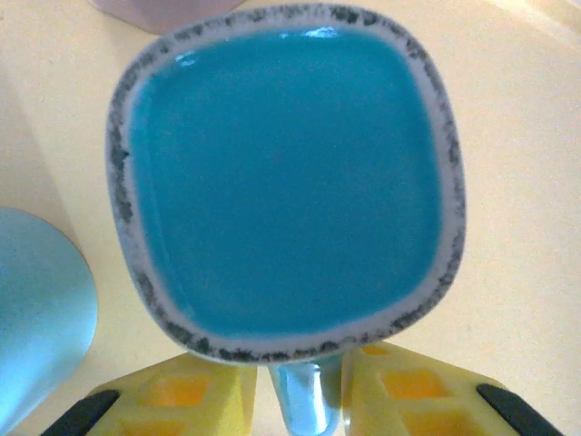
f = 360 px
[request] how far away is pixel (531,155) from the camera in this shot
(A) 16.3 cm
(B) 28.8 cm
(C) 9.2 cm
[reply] A
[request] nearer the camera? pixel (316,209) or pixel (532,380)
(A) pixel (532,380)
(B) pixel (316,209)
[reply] B
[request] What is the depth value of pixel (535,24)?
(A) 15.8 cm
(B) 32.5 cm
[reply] A
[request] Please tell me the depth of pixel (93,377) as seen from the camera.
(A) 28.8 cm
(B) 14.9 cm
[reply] B
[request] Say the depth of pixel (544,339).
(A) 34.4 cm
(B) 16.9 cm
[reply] B
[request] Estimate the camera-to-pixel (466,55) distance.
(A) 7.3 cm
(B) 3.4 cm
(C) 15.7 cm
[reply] C
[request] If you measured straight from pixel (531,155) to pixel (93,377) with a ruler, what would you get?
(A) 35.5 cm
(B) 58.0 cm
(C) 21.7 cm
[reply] C
